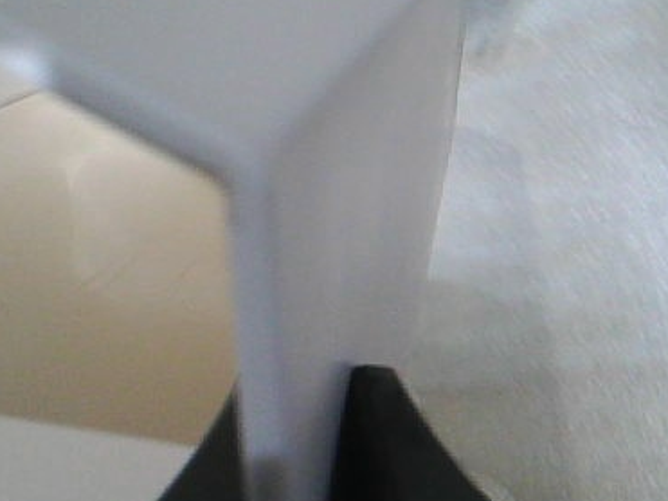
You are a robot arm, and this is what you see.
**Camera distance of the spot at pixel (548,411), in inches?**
27.3 in.

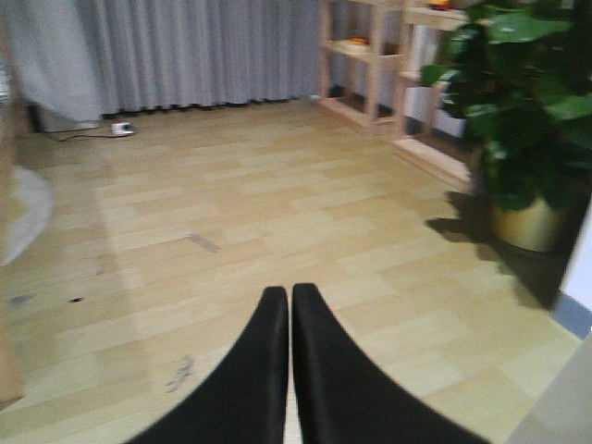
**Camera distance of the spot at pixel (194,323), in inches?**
55.4 in.

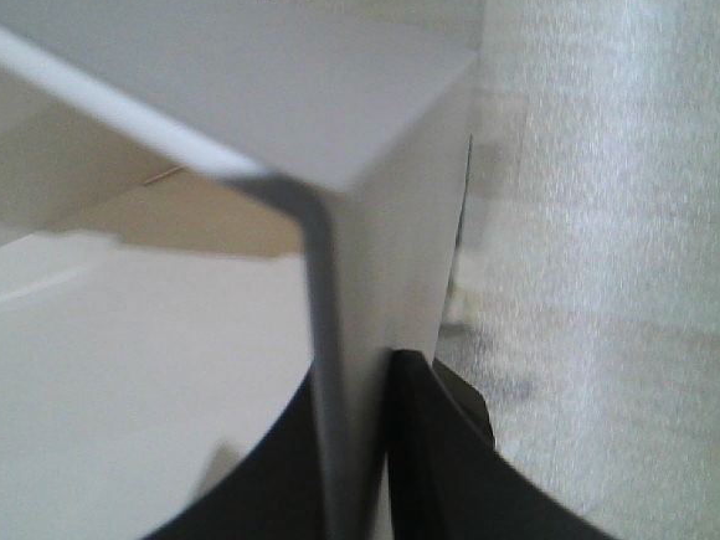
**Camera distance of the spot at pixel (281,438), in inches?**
3.3 in.

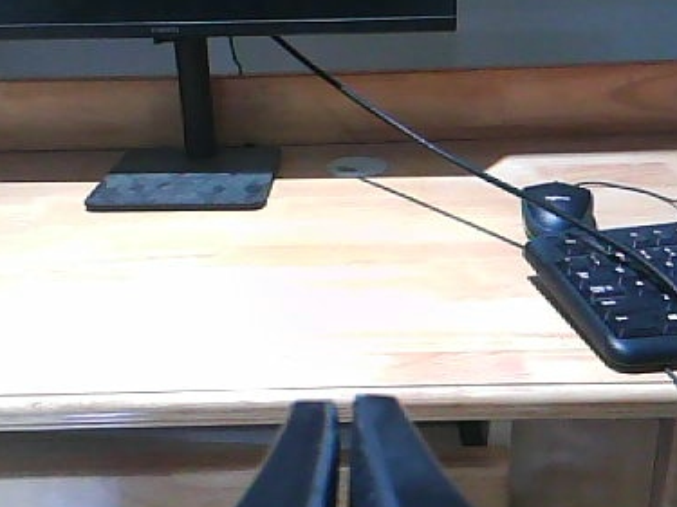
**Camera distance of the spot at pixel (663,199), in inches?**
33.0 in.

